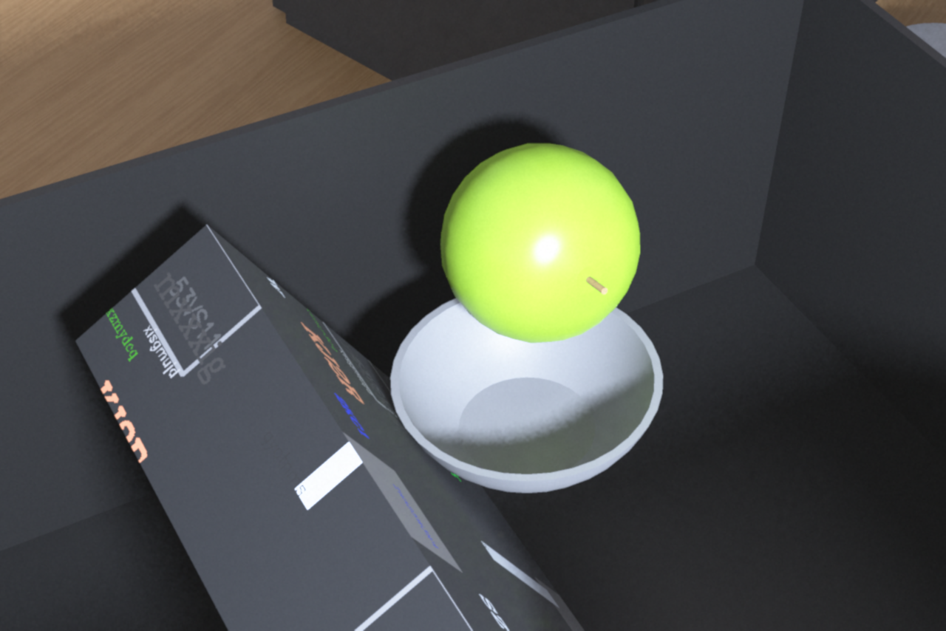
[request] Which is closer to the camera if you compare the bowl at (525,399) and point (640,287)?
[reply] the bowl at (525,399)
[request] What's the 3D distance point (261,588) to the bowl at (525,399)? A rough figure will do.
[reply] 18 centimeters
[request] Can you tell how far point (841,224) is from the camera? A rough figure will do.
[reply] 71 centimeters
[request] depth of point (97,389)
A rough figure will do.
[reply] 63 centimeters
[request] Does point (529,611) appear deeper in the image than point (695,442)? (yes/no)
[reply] no
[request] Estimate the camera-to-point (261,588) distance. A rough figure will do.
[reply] 47 centimeters
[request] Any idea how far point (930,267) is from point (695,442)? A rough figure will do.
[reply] 12 centimeters
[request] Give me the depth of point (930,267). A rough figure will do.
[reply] 67 centimeters
